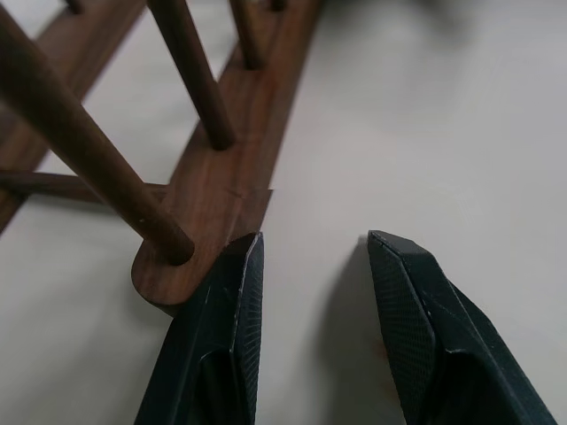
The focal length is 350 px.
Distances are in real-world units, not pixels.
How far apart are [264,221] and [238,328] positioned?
0.038m

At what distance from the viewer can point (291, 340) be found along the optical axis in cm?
8.8

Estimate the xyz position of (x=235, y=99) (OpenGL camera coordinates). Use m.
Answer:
(-0.017, 0.041, -0.125)

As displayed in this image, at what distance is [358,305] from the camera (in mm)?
91

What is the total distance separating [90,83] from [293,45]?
11.4 cm

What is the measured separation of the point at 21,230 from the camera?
0.139 meters

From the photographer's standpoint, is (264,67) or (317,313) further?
(264,67)

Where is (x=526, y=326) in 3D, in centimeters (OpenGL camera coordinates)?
(5.4, -2.5, -7.6)

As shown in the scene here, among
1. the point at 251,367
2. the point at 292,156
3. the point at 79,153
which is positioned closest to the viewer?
the point at 79,153

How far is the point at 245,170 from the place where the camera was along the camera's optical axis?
4.36 inches

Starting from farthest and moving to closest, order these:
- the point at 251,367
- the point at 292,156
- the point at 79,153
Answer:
the point at 292,156
the point at 251,367
the point at 79,153

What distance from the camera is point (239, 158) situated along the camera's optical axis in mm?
113

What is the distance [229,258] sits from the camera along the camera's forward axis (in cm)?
9.0

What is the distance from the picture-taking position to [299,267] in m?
0.096

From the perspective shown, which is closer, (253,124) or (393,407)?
(393,407)

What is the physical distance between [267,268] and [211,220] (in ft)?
0.073

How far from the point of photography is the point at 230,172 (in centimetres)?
11.1

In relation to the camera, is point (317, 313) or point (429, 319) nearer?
point (429, 319)

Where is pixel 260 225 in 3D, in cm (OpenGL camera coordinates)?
(-0.7, -0.3, -10.2)

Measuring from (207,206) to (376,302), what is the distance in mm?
55

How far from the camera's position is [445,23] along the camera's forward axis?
13.8 centimetres

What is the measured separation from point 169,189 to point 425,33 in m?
0.115

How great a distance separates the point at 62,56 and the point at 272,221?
6.61 inches
